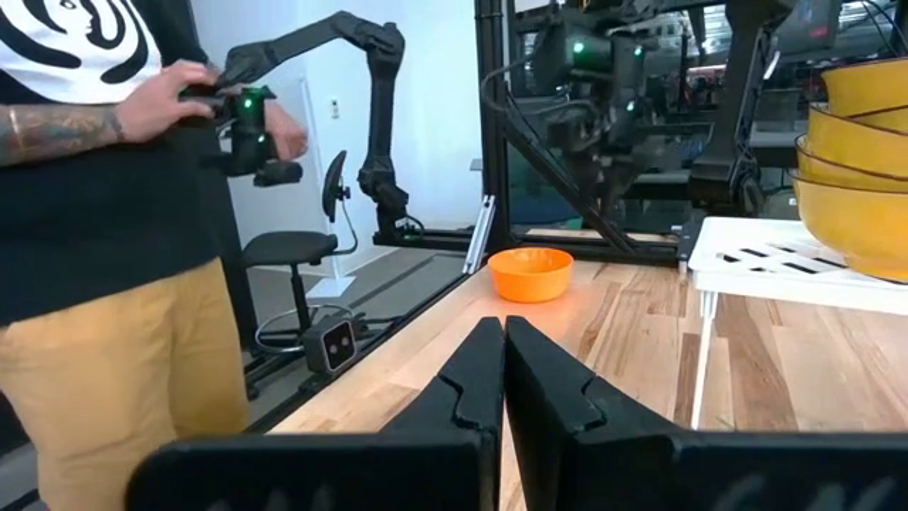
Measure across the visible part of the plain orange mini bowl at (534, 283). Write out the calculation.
Real span ~ 10.6 cm
Edges: (493, 275), (571, 275)
Apparent span = 571 - 493 = 78 px
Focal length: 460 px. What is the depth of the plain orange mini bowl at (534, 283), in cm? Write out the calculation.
Depth = focal length * real span / apparent span = 460 * 10.6 / 78 = 62.5 cm
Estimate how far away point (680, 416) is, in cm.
38.1
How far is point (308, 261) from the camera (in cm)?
191.9
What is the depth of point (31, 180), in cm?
47.3
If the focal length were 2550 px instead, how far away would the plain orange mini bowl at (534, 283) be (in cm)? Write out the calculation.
Depth = focal length * real span / apparent span = 2550 * 10.6 / 78 = 346.5 cm
